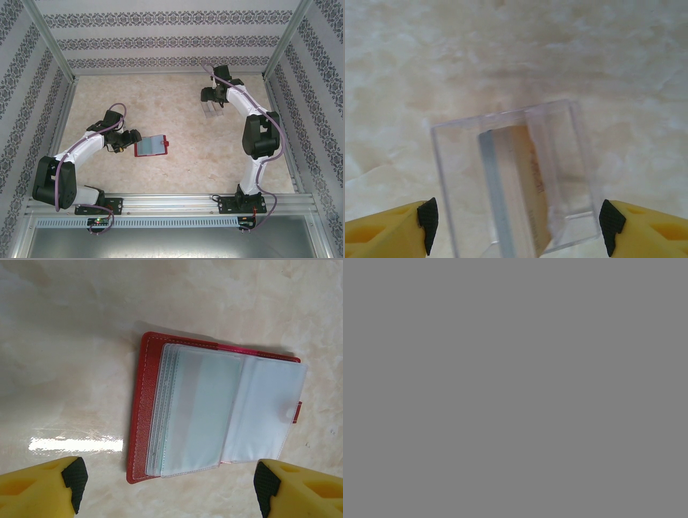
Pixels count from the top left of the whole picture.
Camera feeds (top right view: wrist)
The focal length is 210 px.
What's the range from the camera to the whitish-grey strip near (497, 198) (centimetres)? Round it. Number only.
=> 14
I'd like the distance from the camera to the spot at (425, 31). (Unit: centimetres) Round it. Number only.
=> 22
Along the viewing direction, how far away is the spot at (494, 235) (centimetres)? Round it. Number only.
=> 20
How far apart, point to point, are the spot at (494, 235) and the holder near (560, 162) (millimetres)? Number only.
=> 92
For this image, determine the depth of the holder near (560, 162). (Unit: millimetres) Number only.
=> 199
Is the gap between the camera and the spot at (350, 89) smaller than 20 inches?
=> yes
